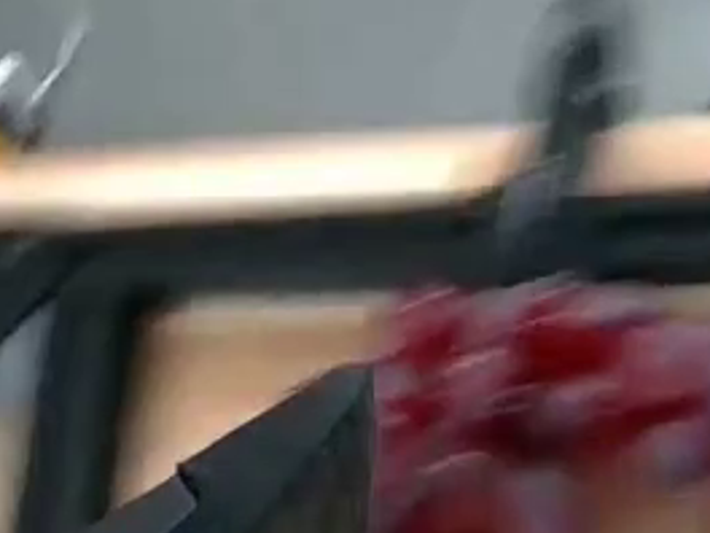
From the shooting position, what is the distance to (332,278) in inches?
8.72

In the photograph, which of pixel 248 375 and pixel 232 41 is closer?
pixel 248 375

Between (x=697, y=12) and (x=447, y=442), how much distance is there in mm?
1141

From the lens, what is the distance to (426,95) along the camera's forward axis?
4.068ft

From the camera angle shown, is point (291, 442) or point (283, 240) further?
point (283, 240)

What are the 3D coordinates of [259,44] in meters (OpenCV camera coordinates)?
(-0.140, -0.338, 1.362)

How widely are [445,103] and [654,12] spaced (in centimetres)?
32.0

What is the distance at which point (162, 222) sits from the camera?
0.795 ft

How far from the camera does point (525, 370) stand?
0.171m

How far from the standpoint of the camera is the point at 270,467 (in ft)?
0.255

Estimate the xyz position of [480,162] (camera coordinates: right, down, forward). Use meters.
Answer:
(0.034, -0.028, 0.234)

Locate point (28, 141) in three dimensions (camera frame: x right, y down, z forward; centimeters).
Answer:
(-49.6, -19.4, 143.9)

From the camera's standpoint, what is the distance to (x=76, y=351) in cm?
23.6

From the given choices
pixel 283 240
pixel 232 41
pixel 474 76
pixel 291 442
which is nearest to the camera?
pixel 291 442

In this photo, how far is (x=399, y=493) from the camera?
0.165 metres

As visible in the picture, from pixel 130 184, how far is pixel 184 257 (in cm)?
4.4

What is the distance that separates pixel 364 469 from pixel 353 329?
12.9 cm

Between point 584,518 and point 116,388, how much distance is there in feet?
0.400

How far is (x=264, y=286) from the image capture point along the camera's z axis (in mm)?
228

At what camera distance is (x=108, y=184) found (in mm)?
269

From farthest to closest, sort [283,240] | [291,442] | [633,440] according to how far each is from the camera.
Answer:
1. [283,240]
2. [633,440]
3. [291,442]

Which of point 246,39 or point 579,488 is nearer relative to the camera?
point 579,488

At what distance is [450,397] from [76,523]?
0.346ft
